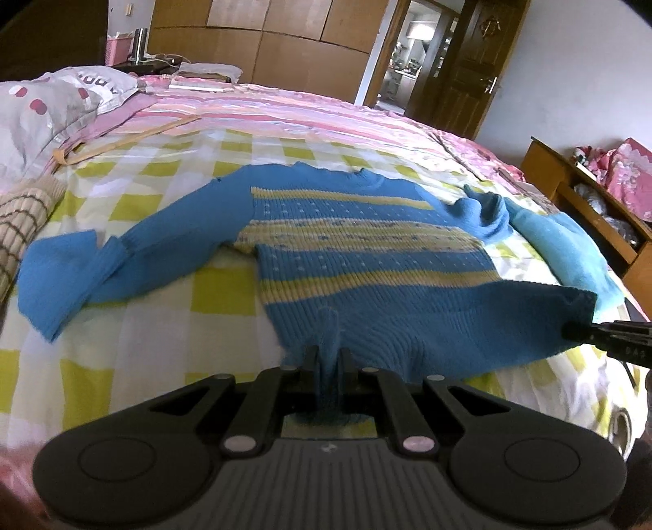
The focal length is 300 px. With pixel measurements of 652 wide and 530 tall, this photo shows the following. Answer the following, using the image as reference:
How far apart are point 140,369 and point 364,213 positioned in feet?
1.05

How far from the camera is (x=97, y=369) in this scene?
166 mm

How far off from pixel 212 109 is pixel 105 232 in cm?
61.0

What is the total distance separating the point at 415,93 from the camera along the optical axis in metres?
3.65

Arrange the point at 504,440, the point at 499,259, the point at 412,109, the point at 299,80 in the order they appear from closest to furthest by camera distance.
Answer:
the point at 504,440 < the point at 499,259 < the point at 299,80 < the point at 412,109

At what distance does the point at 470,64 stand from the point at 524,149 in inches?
43.26

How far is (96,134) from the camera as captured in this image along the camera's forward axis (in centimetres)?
42.7

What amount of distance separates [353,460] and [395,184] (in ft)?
1.62

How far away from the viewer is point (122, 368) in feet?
0.57

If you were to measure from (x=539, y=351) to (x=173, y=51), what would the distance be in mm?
2513

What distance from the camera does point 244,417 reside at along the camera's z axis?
0.07 meters

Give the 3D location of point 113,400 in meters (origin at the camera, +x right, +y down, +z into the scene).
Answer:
(-0.145, 0.079, 0.156)

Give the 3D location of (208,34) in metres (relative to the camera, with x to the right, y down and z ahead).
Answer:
(-0.843, -1.749, 1.485)

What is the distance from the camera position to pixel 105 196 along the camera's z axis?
291 mm

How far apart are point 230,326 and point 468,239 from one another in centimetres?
36.8

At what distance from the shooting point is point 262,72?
1804 millimetres

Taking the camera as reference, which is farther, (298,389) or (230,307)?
(230,307)

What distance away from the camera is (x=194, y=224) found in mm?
277

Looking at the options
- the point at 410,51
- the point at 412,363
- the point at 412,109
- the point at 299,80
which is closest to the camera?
the point at 412,363

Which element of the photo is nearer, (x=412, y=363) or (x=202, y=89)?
(x=412, y=363)

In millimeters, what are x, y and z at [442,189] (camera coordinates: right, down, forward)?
(239, -193, 581)

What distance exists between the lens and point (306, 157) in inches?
20.02

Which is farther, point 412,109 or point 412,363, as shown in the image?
point 412,109
